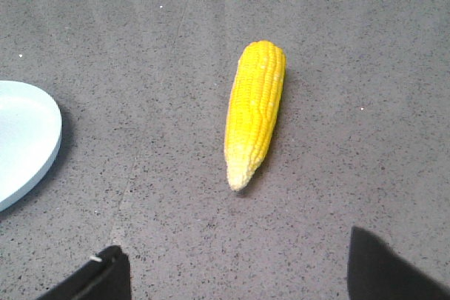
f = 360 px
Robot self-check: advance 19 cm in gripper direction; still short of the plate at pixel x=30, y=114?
Yes

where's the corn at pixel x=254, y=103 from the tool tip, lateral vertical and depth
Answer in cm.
Go 1.4 cm to the right, 0.9 cm up and 24.2 cm forward.

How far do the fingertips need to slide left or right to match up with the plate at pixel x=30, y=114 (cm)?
About 22.5 cm to the left, I think.

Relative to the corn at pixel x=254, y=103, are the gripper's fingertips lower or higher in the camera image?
In the camera image, the gripper's fingertips appear lower than the corn at pixel x=254, y=103.

